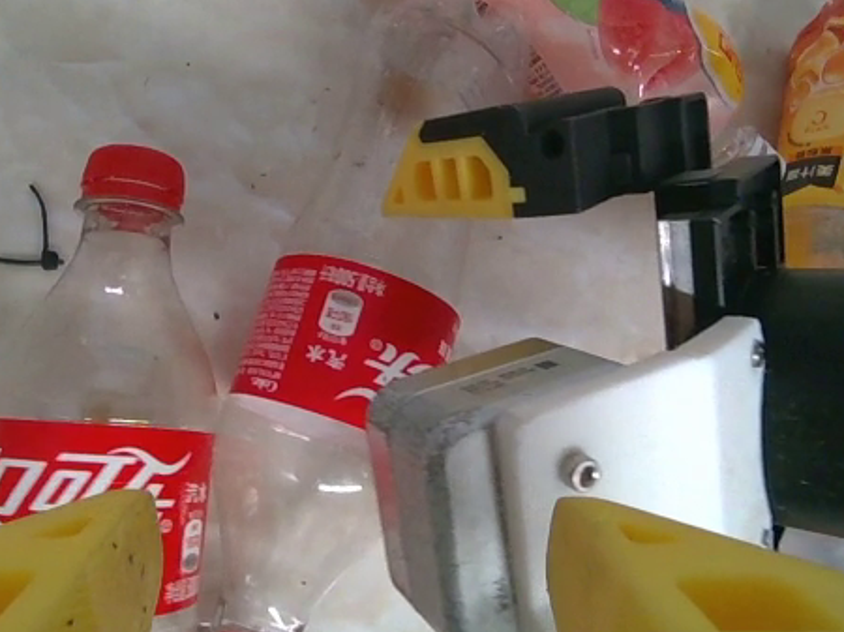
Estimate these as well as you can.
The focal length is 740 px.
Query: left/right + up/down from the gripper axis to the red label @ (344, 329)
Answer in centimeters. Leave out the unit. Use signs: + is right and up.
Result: (-0.3, -3.9)
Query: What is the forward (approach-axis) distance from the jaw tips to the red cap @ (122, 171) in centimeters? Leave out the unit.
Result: 13.5
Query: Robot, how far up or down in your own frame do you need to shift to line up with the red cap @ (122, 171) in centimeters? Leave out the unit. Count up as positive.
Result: +0.1
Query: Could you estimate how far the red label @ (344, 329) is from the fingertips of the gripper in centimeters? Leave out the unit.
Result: 11.9
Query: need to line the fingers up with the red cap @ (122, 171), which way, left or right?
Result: left
